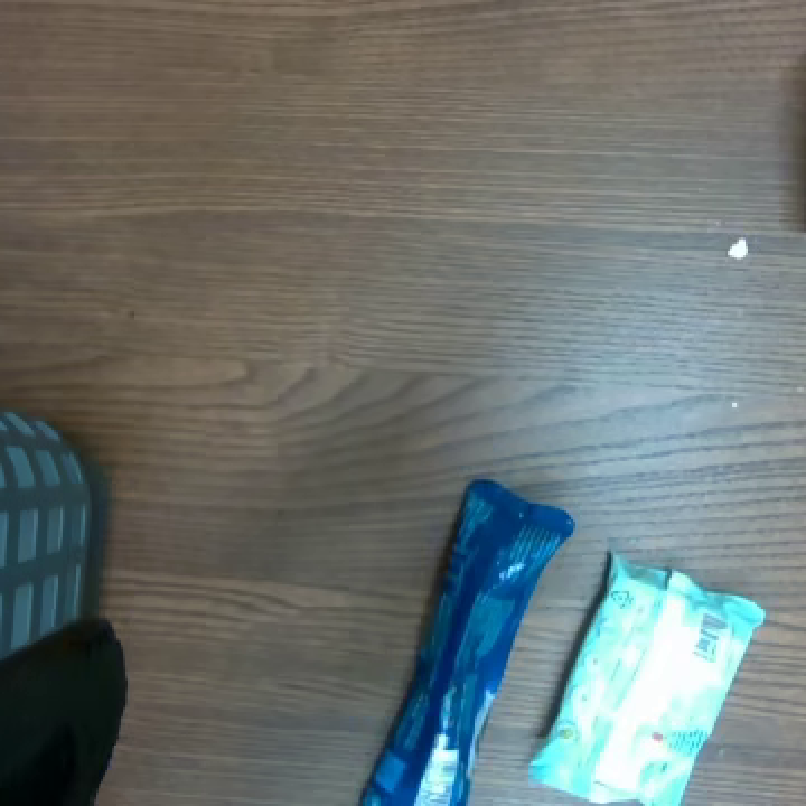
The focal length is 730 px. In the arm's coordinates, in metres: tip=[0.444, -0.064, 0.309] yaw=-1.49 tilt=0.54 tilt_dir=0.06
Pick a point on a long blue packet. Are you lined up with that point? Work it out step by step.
Long blue packet: at (516, 533)
Spot straight below the gripper: (486, 516)
Error right in the picture: about 0.015 m
Error up in the picture: about -0.008 m
Picture right, in the arm's axes = (cos(yaw), sin(yaw)) = (cos(-1.49), sin(-1.49)) = (0.081, -0.997)
Picture up, in the arm's axes = (-sin(yaw), cos(yaw)) = (0.997, 0.081)
Move = error right * picture right + error up * picture up = 0.015 * (0.081, -0.997) + (-0.008) * (0.997, 0.081) = (-0.007, -0.016) m
Goal = tip + move = (0.444, -0.064) + (-0.007, -0.016) = (0.437, -0.080) m
Length of the move = sqrt((-0.007)^2 + (-0.016)^2) = 0.017 m
Lined up (within 0.02 m)? 0.017 < 0.02, so yes
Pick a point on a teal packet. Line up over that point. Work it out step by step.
Teal packet: at (668, 636)
Spot straight below the gripper: (486, 516)
Error right in the picture: about 0.093 m
Error up in the picture: about -0.060 m
Picture right, in the arm's axes = (cos(yaw), sin(yaw)) = (cos(-1.49), sin(-1.49)) = (0.081, -0.997)
Picture up, in the arm's axes = (-sin(yaw), cos(yaw)) = (0.997, 0.081)
Move = error right * picture right + error up * picture up = 0.093 * (0.081, -0.997) + (-0.060) * (0.997, 0.081) = (-0.052, -0.098) m
Goal = tip + move = (0.444, -0.064) + (-0.052, -0.098) = (0.392, -0.162) m
Length of the move = sqrt((-0.052)^2 + (-0.098)^2) = 0.111 m
Already lined up (within 0.02 m)? 0.111 >= 0.02, so no
